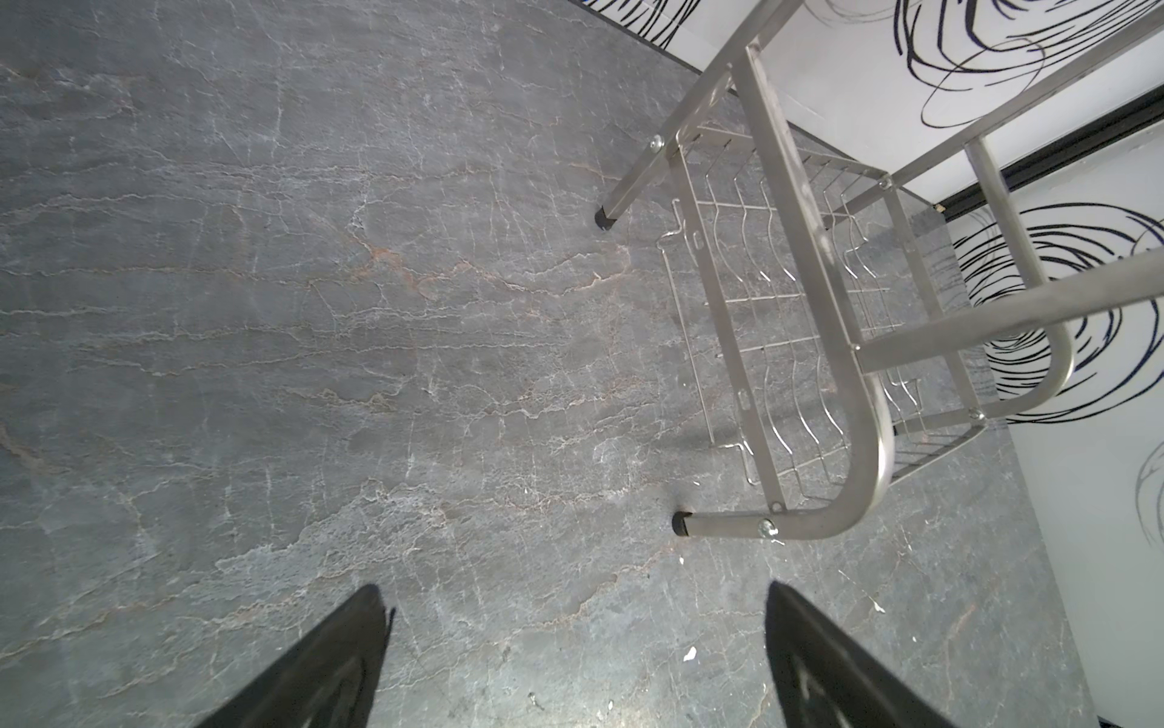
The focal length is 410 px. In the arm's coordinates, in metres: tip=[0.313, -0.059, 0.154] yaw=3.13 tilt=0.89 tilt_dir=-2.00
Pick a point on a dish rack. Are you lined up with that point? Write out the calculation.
Dish rack: pixel (786, 395)
Spot straight below the gripper: (451, 553)
Offset right in the picture ≈ 0.297 m
Offset up in the picture ≈ 0.115 m
Picture right, in the arm's axes = (cos(yaw), sin(yaw)) = (cos(3.13), sin(3.13)) = (-1.000, 0.012)
Picture up, in the arm's axes = (-sin(yaw), cos(yaw)) = (-0.012, -1.000)
Move = offset right × picture right + offset up × picture up = 0.297 × (-1.000, 0.012) + 0.115 × (-0.012, -1.000) = (-0.298, -0.111) m
Target = tip + move = (0.313, -0.059) + (-0.298, -0.111) = (0.015, -0.170) m
Length of the move = √((-0.298)² + (-0.111)²) = 0.318 m
Lined up (within 0.02 m)? 0.318 ≥ 0.02, so no
